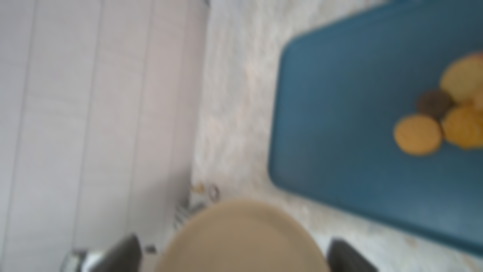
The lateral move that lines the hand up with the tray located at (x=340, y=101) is 166 mm to the right.
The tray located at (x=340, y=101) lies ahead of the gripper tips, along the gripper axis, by 236 mm.
